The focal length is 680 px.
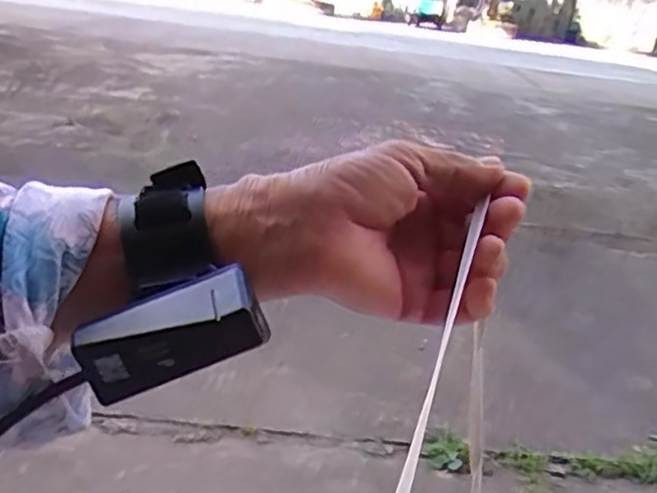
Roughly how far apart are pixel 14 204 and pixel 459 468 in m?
0.90

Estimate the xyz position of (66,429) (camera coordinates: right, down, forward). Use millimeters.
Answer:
(-110, 77, 291)

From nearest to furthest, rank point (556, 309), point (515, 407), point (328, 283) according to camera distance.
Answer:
point (328, 283)
point (515, 407)
point (556, 309)

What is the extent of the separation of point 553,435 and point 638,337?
1.730 feet

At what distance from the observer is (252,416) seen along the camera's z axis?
3.772 feet

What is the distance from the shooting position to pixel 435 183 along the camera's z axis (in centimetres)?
32.5

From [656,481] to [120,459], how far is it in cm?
82.6

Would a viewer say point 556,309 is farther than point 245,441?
Yes

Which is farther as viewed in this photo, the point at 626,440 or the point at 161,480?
the point at 626,440

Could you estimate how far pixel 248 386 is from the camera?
1212 millimetres

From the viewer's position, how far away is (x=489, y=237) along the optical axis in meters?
0.31

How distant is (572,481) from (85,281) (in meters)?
0.97

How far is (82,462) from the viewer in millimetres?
957

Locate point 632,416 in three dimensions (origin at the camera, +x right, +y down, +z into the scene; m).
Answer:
(0.549, 0.308, 1.212)

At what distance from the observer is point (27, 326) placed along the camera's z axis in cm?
25.4

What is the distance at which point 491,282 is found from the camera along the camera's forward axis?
1.017 feet

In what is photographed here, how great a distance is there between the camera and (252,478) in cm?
93.7

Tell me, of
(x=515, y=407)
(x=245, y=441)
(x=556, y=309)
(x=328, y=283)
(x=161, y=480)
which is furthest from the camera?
(x=556, y=309)

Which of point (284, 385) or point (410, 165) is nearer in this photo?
point (410, 165)

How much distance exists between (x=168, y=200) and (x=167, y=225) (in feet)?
0.04

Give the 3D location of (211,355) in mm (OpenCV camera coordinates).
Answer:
(-43, 40, 252)

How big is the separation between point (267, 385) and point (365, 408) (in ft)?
0.59

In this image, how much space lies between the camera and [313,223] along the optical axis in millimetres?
287
